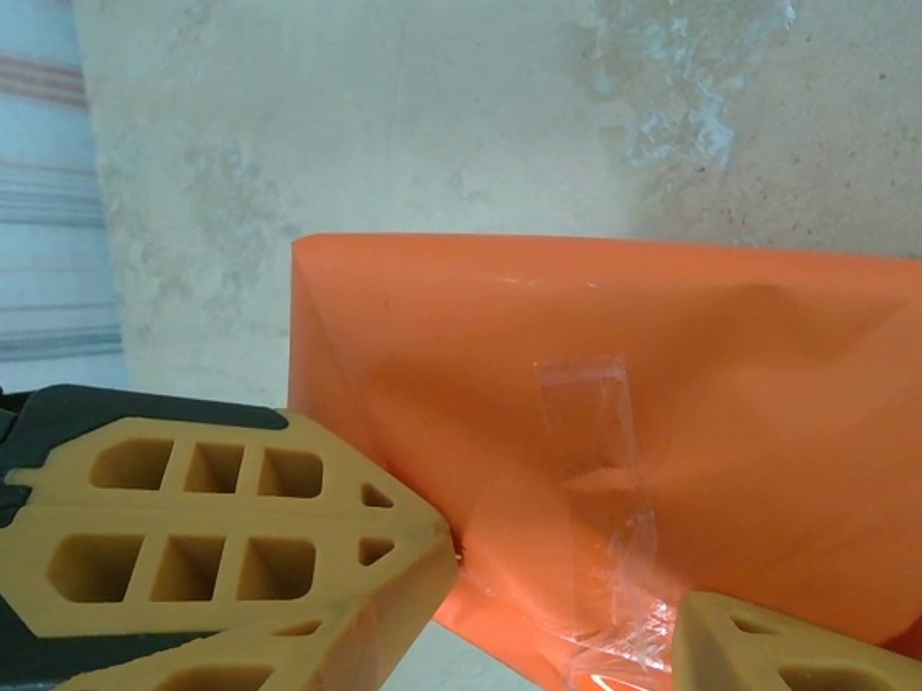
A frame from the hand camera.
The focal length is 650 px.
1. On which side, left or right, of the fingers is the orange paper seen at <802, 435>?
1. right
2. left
1. right
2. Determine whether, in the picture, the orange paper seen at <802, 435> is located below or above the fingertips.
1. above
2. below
1. above
